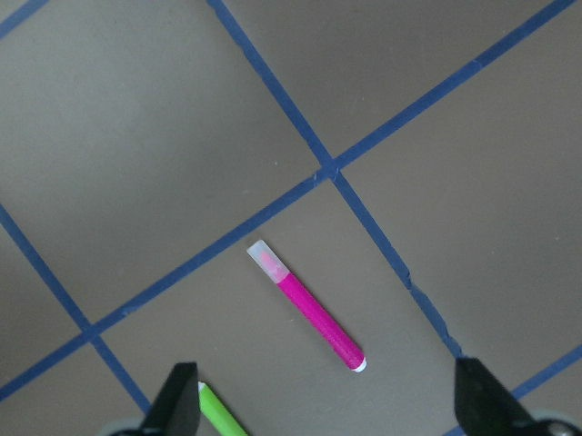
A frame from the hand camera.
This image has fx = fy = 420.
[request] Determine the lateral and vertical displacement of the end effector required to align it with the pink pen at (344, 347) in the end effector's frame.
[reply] Right 2.8 centimeters, down 6.4 centimeters.
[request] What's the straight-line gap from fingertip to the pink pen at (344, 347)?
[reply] 18.4 centimeters.
